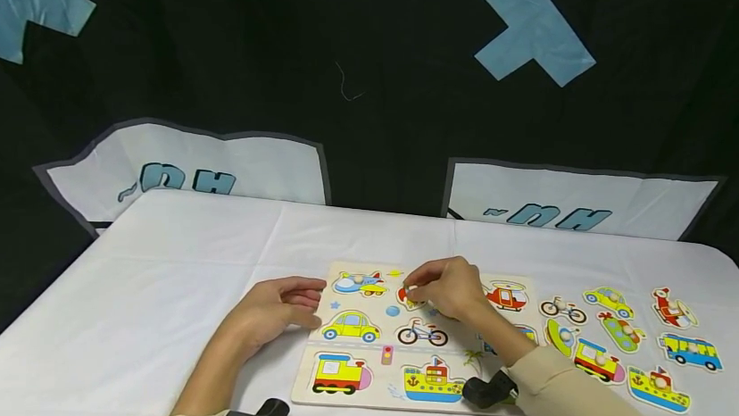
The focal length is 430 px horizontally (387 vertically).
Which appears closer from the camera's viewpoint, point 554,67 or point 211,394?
point 211,394

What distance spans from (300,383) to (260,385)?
0.042 metres

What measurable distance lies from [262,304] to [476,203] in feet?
1.234

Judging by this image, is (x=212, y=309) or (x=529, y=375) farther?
(x=212, y=309)

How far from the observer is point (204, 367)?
0.437 m

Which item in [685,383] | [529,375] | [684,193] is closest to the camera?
[529,375]

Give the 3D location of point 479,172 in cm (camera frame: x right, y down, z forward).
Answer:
(16.8, -6.2, 64.6)

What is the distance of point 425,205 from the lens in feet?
2.352

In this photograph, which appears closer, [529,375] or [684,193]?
[529,375]

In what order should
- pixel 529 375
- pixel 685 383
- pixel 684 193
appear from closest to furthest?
pixel 529 375
pixel 685 383
pixel 684 193

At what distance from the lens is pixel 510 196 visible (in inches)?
26.76

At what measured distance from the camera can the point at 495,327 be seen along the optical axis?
449mm

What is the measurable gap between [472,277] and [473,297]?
39mm

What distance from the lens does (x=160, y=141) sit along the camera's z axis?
2.360ft

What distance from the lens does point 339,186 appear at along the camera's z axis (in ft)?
2.349

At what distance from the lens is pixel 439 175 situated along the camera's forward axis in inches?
25.81

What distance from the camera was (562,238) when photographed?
702 millimetres

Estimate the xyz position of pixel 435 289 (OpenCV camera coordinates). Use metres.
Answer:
(0.080, 0.110, 0.516)

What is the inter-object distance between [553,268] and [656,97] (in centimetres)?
30.8

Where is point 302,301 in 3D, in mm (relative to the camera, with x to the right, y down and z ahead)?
(-84, 135, 585)

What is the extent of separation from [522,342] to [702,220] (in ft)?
1.546

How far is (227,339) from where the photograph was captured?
0.457m

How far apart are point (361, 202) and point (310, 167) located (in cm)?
10.6
